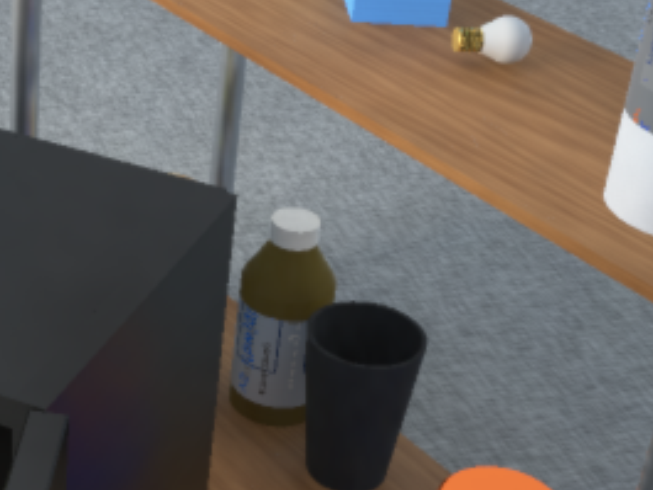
**Work out how far the surface at (x=649, y=166) is from the camera's viewpoint.**
0.604 m

**Range to the bottle at (x=279, y=318)?**
0.932 m

**How far away does the cup at (x=358, y=395) sit from the point where this was shot?**
0.878 m

**is the surface at (x=328, y=30) nearer to camera compared to the surface at (x=585, y=360)**
yes

**does the surface at (x=582, y=471) sit further than 0.4 m away from the lens**
yes

**checking depth order, the surface at (x=518, y=200) or the surface at (x=496, y=488) nearer the camera?**
the surface at (x=518, y=200)

**i need the depth for the surface at (x=540, y=80)**
0.736 m

**how far apart the cup at (x=358, y=395) and the bottle at (x=279, y=318)**
0.082 m

